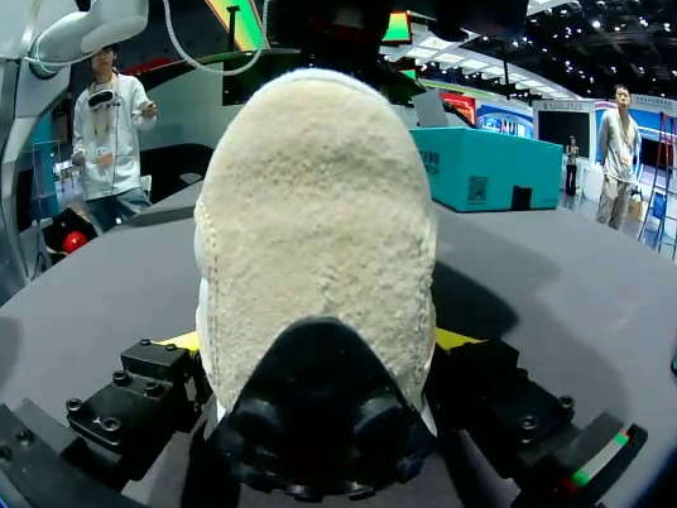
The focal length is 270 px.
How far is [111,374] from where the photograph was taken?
10.4 centimetres

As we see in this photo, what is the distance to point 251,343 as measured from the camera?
0.06 metres

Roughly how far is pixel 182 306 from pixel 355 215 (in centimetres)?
17.5

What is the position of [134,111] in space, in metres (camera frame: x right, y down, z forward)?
(-1.089, -0.751, 0.973)

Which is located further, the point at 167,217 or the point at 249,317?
the point at 167,217

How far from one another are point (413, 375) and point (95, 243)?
18.33 inches

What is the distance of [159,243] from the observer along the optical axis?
297mm

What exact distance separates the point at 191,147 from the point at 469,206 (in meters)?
2.67

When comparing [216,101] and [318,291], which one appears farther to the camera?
[216,101]

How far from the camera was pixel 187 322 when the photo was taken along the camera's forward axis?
0.531ft

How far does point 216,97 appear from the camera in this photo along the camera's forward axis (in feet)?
6.85

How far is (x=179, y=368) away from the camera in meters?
0.07

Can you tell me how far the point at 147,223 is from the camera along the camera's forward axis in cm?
38.5

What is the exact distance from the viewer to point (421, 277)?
0.07 metres

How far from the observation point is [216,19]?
3.10m

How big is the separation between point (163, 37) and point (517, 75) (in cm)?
814.1

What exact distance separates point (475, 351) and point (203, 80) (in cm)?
292.6

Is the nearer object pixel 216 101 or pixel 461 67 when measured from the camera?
pixel 216 101

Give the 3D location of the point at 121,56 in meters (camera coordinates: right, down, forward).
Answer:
(-3.640, -3.320, 2.428)

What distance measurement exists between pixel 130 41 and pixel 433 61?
6.82m

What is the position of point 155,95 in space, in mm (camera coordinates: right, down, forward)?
(-1904, -1650, 1959)

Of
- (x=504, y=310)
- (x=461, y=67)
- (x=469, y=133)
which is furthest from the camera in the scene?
(x=461, y=67)

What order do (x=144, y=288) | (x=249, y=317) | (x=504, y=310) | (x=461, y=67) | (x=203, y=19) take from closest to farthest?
1. (x=249, y=317)
2. (x=504, y=310)
3. (x=144, y=288)
4. (x=203, y=19)
5. (x=461, y=67)
